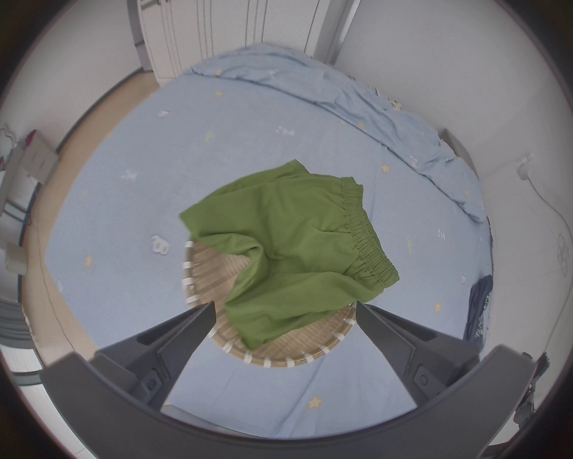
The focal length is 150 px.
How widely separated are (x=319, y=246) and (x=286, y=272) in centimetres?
6.2

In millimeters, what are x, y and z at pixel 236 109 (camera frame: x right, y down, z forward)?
(-153, -368, 387)

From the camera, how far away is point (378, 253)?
201 mm

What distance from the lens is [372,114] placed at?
0.431m

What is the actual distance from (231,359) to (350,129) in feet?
2.249

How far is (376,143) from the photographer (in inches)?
17.60

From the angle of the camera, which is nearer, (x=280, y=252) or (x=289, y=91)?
(x=280, y=252)

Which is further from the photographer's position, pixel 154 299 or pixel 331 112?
pixel 331 112

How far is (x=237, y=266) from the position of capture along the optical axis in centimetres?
25.8

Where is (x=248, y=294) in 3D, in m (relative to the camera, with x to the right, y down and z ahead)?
(-0.050, 0.086, 0.193)

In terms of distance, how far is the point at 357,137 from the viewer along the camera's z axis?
43.5 cm

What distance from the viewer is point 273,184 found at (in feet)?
0.751

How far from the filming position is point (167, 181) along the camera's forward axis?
289 mm

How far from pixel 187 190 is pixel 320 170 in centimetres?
31.0

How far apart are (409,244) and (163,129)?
776mm

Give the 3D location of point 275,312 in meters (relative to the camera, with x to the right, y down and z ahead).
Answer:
(-0.013, 0.104, 0.180)

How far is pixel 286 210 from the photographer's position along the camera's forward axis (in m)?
0.227

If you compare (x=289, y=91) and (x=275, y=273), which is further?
(x=289, y=91)

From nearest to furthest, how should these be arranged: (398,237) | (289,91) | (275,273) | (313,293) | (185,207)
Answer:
(313,293)
(275,273)
(185,207)
(398,237)
(289,91)

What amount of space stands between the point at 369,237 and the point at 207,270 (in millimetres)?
243

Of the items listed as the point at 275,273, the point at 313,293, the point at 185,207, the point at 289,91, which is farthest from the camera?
the point at 289,91

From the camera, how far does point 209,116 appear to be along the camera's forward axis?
0.365 m

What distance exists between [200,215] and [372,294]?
0.806 ft
